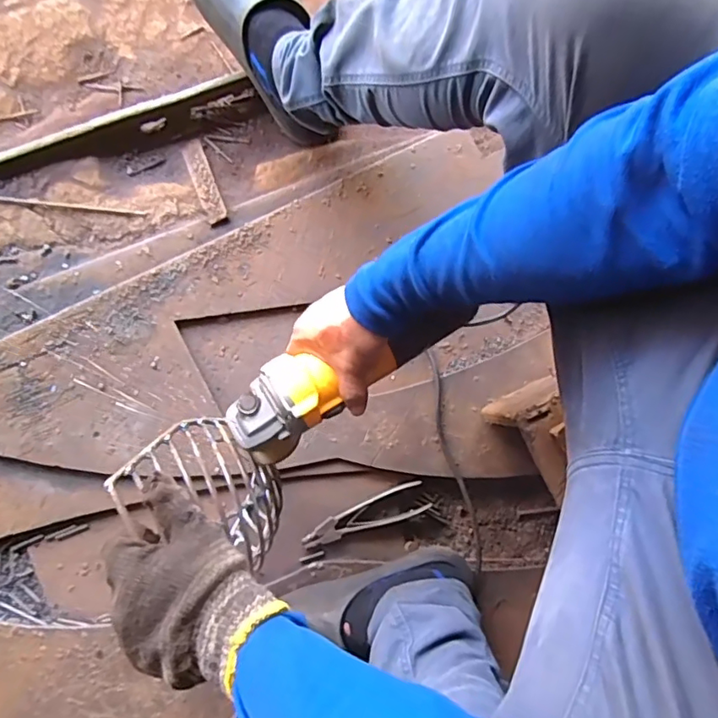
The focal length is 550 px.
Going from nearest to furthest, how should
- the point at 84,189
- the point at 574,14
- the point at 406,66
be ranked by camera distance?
the point at 574,14 < the point at 406,66 < the point at 84,189

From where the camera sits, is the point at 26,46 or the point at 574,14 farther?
the point at 26,46

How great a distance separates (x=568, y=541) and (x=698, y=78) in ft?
1.01

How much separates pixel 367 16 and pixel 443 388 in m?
0.42

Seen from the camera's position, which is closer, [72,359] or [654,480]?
[654,480]

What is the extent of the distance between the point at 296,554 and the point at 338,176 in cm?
48.6

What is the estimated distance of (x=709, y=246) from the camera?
0.30 m

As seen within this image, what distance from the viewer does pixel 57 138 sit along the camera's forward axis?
67.9cm

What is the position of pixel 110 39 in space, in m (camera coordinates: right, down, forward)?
(-0.333, -0.428, 0.735)

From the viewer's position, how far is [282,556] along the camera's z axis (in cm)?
67.8

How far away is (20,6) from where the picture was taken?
2.367ft

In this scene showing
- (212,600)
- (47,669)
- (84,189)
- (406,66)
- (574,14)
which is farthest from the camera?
(84,189)

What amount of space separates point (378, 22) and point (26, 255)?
506mm

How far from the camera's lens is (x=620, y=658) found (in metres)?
0.32

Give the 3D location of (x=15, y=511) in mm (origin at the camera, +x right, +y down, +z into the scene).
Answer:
(-403, 179, 644)

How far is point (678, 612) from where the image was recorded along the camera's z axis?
1.044 feet

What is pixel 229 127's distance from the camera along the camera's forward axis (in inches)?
29.17

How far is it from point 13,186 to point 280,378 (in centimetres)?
46.9

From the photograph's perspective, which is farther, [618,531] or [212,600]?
[212,600]

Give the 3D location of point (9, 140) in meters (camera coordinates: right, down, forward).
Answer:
(-0.457, -0.285, 0.717)

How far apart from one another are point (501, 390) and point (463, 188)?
26.5cm

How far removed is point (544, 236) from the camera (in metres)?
0.35

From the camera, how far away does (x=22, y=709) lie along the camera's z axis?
625mm
